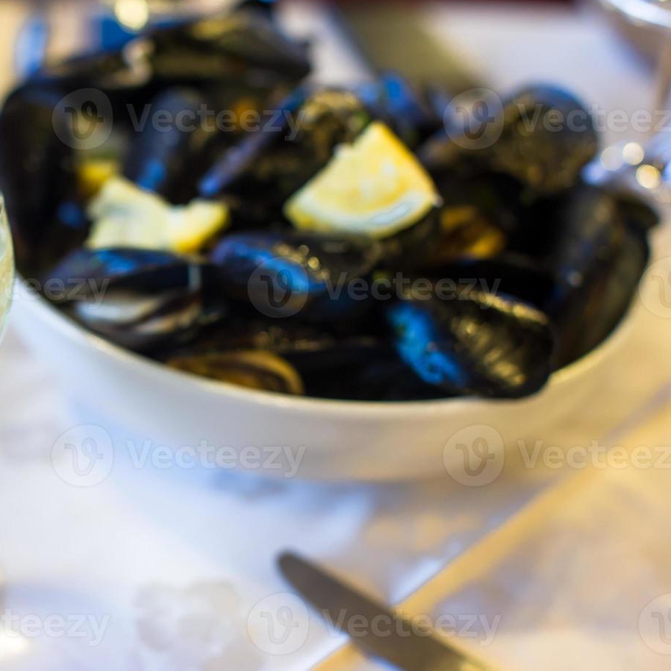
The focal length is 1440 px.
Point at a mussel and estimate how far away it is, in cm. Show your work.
Pixel: (302, 361)
Endpoints: (169, 354), (449, 393)
Size in the image = √((449 - 169)² + (393 - 354)²) = 283 px
Real size ≈ 9.0 cm
Distance = focal length × real size / size in the image = 1440 × 9.0 / 283 = 45.8 cm
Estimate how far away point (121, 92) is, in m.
0.57
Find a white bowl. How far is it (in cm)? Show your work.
Pixel: (293, 419)
Endpoints: (20, 336), (549, 435)
Size in the image = √((549 - 20)² + (435 - 336)²) = 538 px
Real size ≈ 16.7 cm
Distance = focal length × real size / size in the image = 1440 × 16.7 / 538 = 44.7 cm
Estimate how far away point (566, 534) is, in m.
0.47
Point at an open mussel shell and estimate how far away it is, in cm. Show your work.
Pixel: (189, 57)
Endpoints: (35, 77), (304, 44)
Size in the image = √((304 - 35)² + (77 - 44)²) = 271 px
Real size ≈ 10.6 cm
Distance = focal length × real size / size in the image = 1440 × 10.6 / 271 = 56.3 cm
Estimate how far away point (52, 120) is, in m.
0.53
